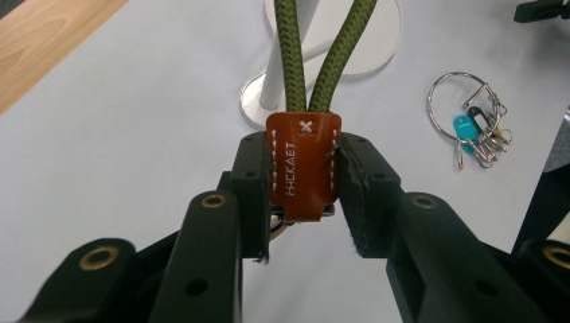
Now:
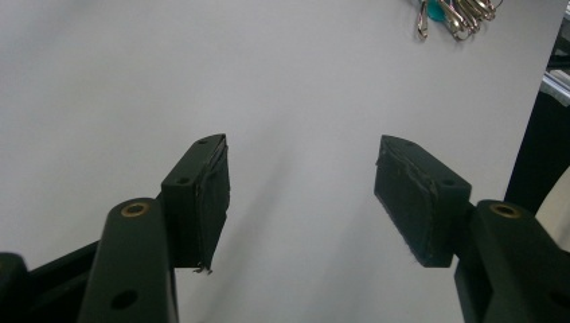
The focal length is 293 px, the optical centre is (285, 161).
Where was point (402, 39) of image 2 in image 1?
[447, 170]
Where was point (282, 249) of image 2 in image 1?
[381, 309]
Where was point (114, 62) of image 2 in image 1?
hidden
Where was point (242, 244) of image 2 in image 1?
[360, 307]
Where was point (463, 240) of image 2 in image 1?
on the gripper
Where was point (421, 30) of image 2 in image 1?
[459, 163]
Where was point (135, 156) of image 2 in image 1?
[303, 258]
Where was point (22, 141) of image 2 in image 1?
hidden
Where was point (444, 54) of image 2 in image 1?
[473, 179]
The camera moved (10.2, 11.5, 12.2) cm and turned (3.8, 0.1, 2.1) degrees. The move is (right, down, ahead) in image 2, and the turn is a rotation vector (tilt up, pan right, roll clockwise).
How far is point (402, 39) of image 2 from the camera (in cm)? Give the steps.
Same point in image 1: (447, 170)
Lens distortion: small
With the camera's turn undone = (447, 170) rotated by (-3.8, -0.1, -2.1) degrees = (447, 184)
Parallax in y = 184 - 39 = 145 px
Pixels from centre = 184 - 161 = 23 px
Depth = (focal length * move down - pixels from centre * move ahead) / parallax = (293 * 11.5 - 23 * 12.2) / 145 = (3369.5 - 280.6) / 145 = 3088.9 / 145 = 21.3 cm
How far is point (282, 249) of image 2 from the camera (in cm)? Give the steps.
Same point in image 1: (381, 309)
Lens distortion: small
With the camera's turn undone = (381, 309) rotated by (-3.8, -0.1, -2.1) degrees = (390, 330)
Parallax in x = 390 - 282 = 108 px
Pixels from centre = 390 - 285 = 105 px
Depth = (focal length * move right - pixels from centre * move ahead) / parallax = (293 * 10.2 - 105 * 12.2) / 108 = (2988.6 - 1281) / 108 = 1707.6 / 108 = 15.8 cm
